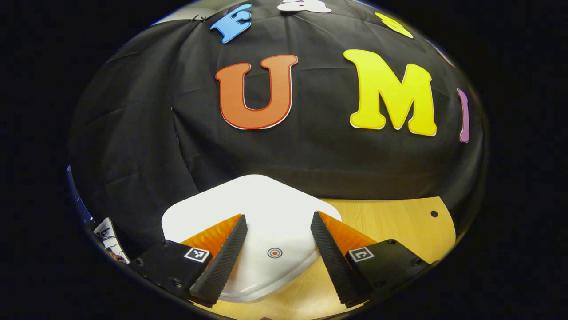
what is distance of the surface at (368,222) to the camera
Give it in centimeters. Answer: 41.6 cm
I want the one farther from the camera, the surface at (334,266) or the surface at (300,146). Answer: The surface at (300,146)
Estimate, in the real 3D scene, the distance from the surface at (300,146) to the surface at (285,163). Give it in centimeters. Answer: 8.6 cm
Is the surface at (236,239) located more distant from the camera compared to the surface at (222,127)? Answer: No
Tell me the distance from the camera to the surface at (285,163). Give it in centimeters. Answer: 49.0 cm
